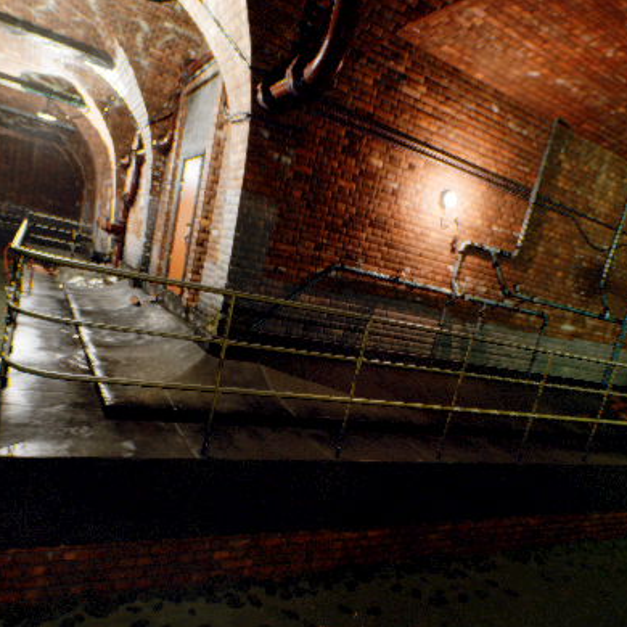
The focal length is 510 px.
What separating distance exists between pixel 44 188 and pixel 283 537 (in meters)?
27.5

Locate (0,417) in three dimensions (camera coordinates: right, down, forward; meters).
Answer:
(-2.39, 0.82, 3.88)

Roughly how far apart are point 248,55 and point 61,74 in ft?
31.7

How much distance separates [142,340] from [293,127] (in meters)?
3.31

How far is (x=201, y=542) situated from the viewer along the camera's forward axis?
4091 mm

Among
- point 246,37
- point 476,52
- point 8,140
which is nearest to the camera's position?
point 246,37

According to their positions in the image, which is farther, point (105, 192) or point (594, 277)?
point (105, 192)

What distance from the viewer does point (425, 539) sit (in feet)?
17.4

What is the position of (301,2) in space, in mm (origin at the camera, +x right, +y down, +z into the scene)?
(-110, -2861, 5306)

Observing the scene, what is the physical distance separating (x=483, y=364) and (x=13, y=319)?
21.9 ft

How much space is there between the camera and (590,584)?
711 cm

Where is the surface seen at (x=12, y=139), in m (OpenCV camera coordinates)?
(-14.49, -8.12, 26.28)

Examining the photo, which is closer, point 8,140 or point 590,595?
point 590,595

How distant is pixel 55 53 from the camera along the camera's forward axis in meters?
11.9

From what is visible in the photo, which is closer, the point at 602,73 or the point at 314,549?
the point at 314,549

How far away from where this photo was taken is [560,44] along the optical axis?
642cm

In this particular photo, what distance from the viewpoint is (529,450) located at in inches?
249

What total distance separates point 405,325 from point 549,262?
200 inches

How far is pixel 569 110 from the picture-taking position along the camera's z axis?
7734 mm

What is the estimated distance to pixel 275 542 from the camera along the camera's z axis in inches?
174

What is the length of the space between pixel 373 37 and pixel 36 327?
5551mm

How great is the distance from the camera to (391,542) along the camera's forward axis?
5092 millimetres

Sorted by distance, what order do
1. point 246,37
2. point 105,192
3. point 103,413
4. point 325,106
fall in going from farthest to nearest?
point 105,192 > point 325,106 > point 246,37 > point 103,413
